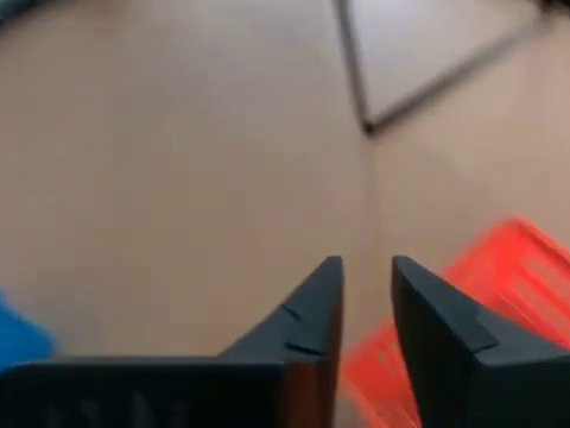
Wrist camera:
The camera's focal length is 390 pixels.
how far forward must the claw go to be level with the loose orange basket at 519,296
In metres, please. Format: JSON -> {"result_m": 0.080}
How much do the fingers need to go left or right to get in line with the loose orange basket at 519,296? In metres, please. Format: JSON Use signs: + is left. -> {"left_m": -0.084}
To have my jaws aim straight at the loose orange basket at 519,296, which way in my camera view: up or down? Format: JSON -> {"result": "down"}
